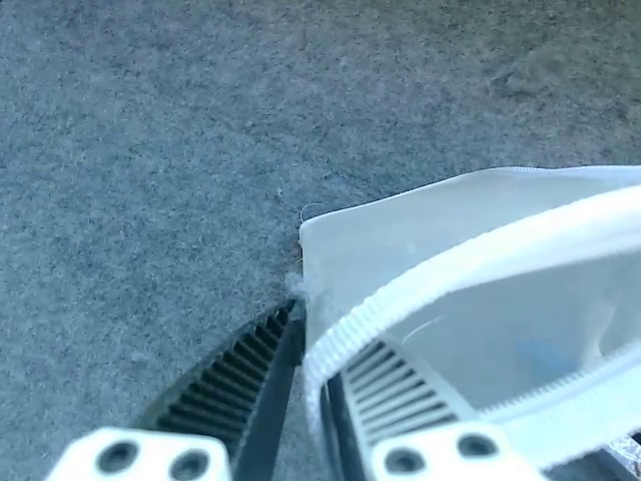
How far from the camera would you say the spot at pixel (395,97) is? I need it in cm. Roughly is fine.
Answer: 32 centimetres.
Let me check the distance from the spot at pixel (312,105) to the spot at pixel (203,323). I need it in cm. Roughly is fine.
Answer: 17 centimetres.
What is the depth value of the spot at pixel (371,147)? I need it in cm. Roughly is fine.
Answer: 32 centimetres.
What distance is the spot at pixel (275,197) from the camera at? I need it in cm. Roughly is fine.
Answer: 31 centimetres.
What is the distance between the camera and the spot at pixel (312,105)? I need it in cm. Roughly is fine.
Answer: 33 centimetres.
